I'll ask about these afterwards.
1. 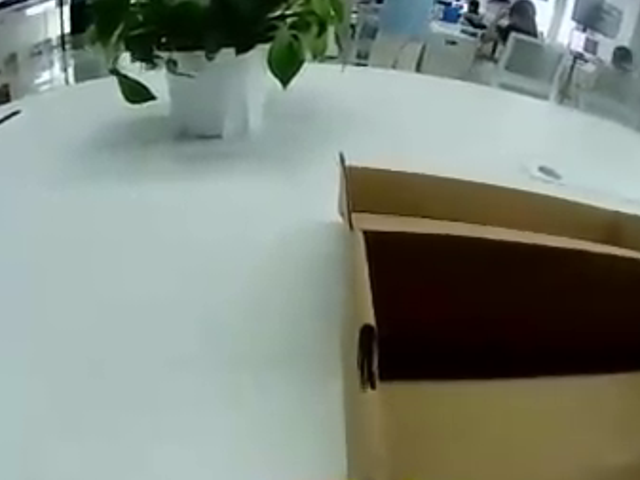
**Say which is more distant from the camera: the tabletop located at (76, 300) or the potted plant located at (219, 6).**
potted plant

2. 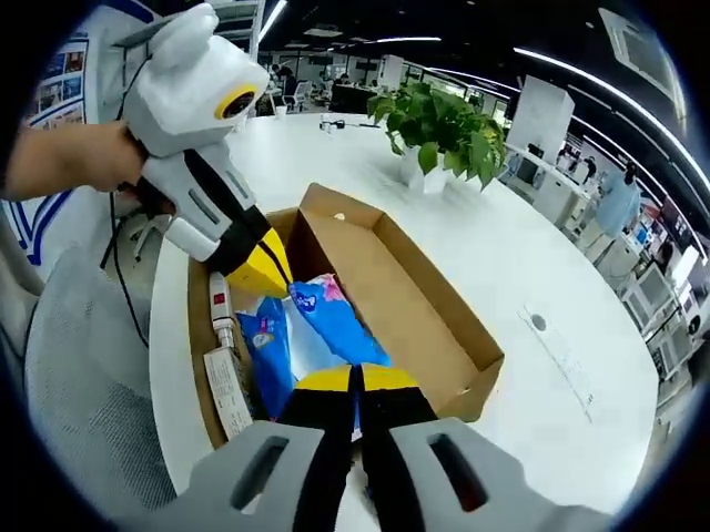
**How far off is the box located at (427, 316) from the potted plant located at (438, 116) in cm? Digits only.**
39.9

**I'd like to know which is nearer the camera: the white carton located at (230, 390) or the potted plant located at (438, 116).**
white carton

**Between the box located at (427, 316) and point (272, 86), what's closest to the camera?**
box located at (427, 316)

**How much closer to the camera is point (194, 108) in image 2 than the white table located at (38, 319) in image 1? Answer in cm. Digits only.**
18.2

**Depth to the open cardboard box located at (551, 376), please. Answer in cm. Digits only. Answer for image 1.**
22.2

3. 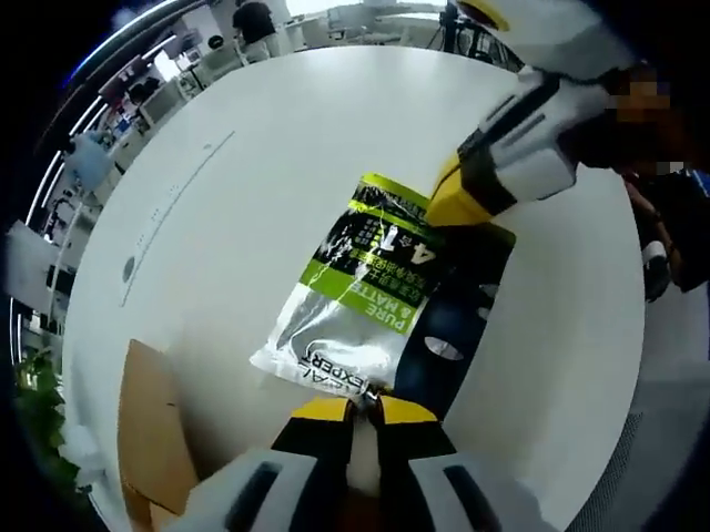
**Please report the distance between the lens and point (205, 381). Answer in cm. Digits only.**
13.9

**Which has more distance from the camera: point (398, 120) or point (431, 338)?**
point (398, 120)

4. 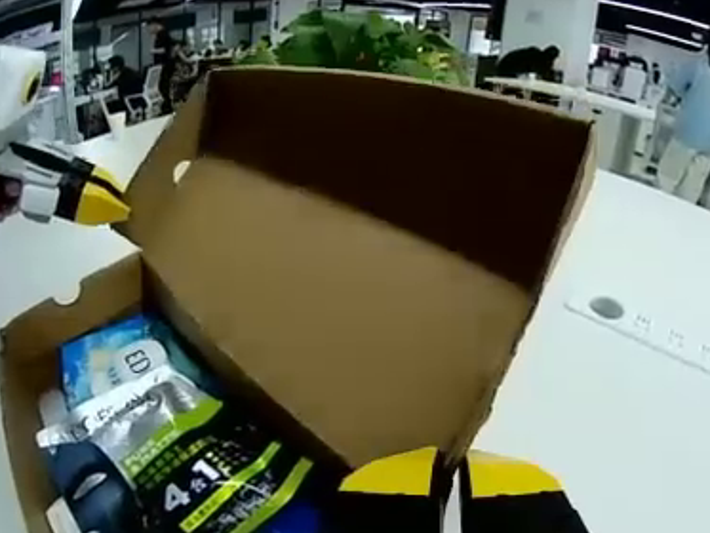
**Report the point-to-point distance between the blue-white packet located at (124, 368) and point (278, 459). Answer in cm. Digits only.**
16.3

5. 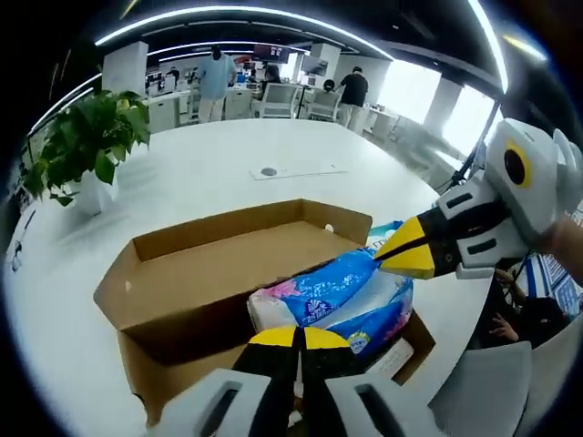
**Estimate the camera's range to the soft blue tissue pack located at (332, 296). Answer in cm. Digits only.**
13.2

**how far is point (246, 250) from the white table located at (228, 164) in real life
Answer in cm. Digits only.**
34.3

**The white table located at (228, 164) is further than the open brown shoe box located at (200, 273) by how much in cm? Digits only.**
28.2

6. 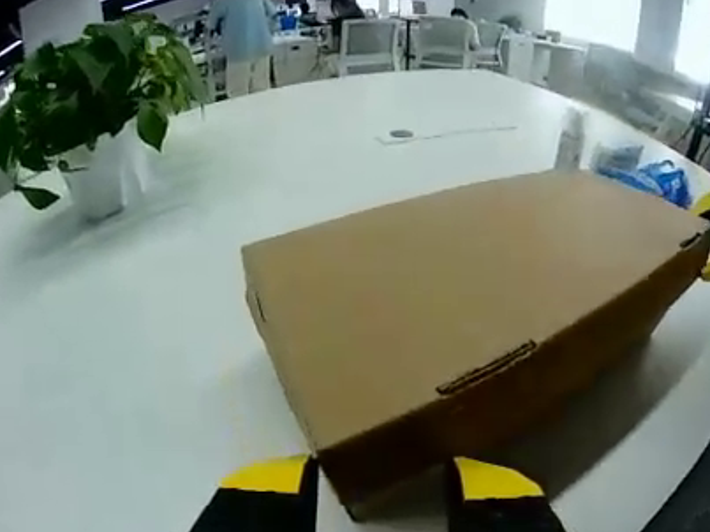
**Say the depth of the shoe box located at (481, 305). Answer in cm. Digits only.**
13.1

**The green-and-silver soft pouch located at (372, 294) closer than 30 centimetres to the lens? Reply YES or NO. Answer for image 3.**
YES

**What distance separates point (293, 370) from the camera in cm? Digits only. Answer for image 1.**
23.1

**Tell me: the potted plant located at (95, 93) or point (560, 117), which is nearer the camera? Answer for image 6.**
potted plant located at (95, 93)

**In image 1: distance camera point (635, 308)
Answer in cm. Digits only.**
21.0

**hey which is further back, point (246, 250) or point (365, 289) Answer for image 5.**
point (246, 250)

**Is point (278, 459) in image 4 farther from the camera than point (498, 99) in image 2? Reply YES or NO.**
NO

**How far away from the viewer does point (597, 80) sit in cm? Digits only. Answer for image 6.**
320.1

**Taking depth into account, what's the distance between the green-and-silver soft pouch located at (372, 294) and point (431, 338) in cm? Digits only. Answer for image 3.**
4.3

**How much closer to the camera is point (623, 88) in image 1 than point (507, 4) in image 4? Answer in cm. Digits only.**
213.5

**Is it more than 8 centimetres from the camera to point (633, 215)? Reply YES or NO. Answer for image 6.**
YES

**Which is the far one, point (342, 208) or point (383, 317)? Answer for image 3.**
point (342, 208)

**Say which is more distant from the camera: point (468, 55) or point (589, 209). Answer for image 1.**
point (468, 55)

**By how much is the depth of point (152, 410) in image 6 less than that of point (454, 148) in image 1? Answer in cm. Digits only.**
31.0

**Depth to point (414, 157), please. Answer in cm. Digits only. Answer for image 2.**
53.0

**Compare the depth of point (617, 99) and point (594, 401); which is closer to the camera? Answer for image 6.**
point (594, 401)

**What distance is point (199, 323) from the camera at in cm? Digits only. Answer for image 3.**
15.4

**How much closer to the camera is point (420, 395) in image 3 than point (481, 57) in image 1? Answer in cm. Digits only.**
247.8

